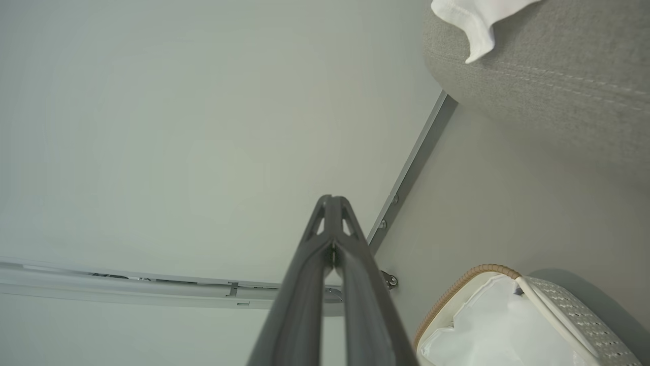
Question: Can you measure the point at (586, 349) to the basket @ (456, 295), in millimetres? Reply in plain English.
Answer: I get 181 millimetres.

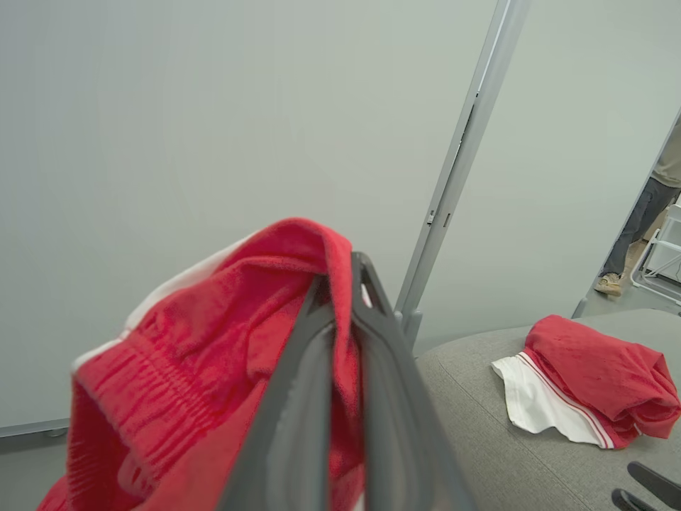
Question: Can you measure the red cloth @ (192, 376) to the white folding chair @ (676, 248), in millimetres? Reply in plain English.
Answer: I get 3899 millimetres.

